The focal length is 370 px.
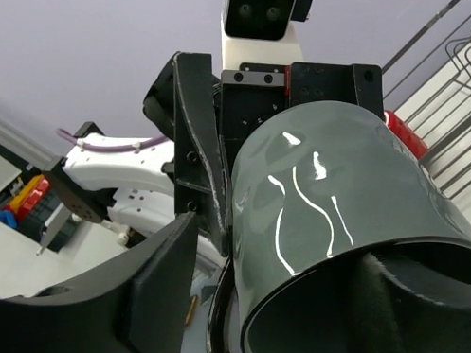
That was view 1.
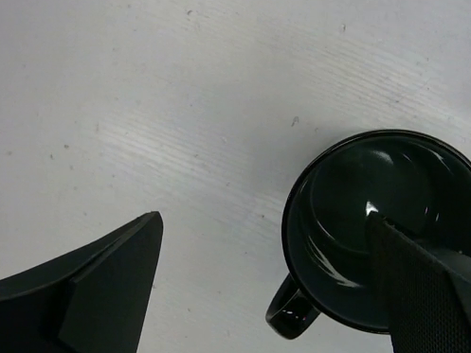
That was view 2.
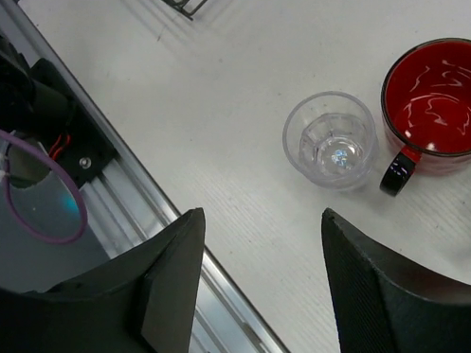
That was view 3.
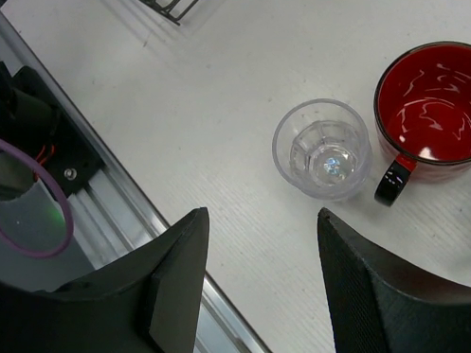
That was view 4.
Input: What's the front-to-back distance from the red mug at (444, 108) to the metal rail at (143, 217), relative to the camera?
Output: 96 mm.
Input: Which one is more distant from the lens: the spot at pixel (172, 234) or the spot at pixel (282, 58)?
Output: The spot at pixel (282, 58) is further.
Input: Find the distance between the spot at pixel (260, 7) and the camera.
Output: Its depth is about 404 mm.
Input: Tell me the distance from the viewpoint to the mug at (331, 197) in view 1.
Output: It's 115 mm away.
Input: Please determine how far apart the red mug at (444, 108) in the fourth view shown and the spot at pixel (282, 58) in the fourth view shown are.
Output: Around 164 mm.
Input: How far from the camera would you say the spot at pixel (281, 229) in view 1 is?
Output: About 119 mm.
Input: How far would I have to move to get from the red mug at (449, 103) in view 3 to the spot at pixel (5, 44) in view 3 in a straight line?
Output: Around 435 mm.
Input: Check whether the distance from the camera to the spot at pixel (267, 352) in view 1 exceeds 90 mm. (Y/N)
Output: Y
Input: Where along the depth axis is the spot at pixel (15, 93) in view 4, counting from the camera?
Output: Its depth is about 405 mm.
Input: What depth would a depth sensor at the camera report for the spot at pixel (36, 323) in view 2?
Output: That's 77 mm.
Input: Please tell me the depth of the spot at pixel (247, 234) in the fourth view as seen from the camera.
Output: 353 mm or so.
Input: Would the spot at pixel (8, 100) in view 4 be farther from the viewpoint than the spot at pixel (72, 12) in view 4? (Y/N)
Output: N
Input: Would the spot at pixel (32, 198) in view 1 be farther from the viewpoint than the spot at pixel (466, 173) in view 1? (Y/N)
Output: Y
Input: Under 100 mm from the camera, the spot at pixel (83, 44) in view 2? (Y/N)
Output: N
